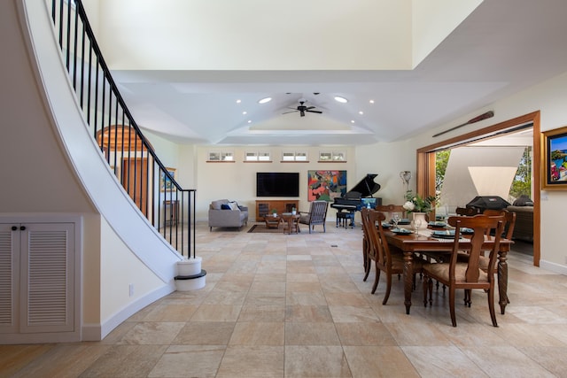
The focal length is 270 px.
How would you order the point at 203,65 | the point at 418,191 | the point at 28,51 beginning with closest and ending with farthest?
the point at 28,51
the point at 203,65
the point at 418,191

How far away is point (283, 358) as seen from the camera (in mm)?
2068

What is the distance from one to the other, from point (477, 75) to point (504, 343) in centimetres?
353

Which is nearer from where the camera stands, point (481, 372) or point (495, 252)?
point (481, 372)

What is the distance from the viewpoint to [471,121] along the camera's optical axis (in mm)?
5754

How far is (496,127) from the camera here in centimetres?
517

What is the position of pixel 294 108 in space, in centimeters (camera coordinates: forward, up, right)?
(891, 263, 36)

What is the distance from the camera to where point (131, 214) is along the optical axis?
263 centimetres

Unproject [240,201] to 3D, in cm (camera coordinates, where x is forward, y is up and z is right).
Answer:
(1066, -48, -168)

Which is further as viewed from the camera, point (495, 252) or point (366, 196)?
point (366, 196)

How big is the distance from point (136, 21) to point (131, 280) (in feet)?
11.4

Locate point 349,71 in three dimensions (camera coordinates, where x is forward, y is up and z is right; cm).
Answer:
(387, 167, 94)

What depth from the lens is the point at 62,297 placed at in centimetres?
227

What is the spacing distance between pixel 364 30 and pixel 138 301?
437cm

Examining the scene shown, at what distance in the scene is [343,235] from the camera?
755 cm

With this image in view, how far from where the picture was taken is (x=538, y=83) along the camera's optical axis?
434 centimetres

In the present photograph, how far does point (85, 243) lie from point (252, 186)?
27.6 ft

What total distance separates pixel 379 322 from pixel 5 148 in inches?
128

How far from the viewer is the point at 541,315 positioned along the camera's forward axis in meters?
2.78

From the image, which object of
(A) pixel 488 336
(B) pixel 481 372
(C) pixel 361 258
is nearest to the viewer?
(B) pixel 481 372

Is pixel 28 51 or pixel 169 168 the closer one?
pixel 28 51

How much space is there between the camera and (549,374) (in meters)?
1.90

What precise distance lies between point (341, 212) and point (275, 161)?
10.7 feet
